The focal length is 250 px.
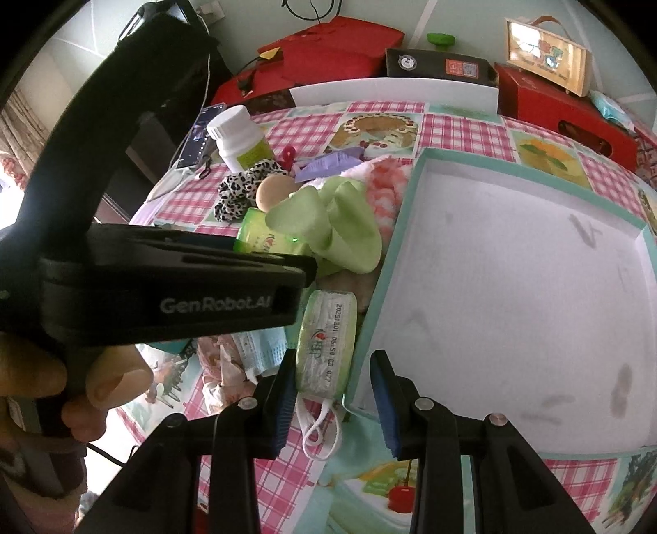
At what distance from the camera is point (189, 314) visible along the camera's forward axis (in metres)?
0.056

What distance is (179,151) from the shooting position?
1.630 ft

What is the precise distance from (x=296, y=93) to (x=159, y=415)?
22.96 inches

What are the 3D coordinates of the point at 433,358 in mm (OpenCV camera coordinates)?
(64, 43, 146)

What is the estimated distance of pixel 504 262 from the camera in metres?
0.161

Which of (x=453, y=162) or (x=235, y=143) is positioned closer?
(x=453, y=162)

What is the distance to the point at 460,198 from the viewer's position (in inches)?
7.78

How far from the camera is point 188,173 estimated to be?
1.266ft

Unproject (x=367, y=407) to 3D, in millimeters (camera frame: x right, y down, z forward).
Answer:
(21, 72, 141)

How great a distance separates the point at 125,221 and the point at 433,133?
0.841m

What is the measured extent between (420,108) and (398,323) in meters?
0.329

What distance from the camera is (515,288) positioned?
0.149 m

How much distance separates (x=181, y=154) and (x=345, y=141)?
0.353 meters

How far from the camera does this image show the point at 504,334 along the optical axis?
139 mm

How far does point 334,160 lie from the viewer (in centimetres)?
20.9

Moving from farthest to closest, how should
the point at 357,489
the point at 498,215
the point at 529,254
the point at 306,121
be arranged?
the point at 306,121 > the point at 498,215 > the point at 529,254 > the point at 357,489

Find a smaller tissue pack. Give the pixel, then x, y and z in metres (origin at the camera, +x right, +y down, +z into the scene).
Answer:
[326,341], at (-0.003, 0.023, 0.110)
